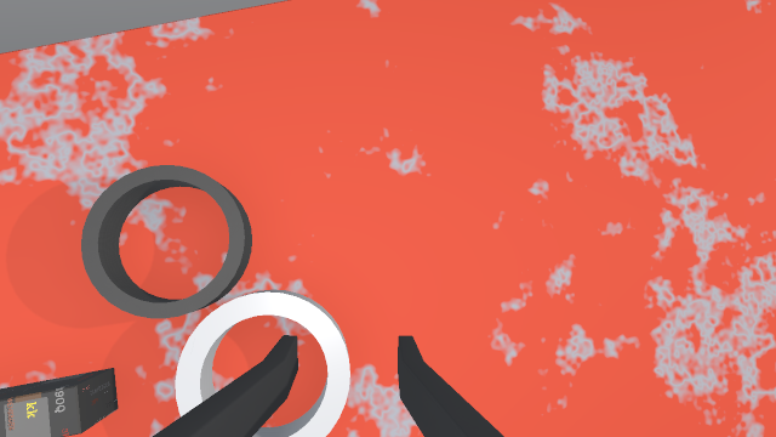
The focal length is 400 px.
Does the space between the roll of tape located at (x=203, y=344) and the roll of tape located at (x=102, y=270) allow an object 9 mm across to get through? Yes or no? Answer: no
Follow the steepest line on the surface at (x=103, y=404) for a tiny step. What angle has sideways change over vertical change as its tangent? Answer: 0°
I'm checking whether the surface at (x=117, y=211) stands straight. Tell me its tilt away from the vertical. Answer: 0°
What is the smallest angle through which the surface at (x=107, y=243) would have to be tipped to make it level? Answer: 90°
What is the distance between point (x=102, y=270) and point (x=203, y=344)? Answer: 74 mm
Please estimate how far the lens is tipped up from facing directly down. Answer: 10°
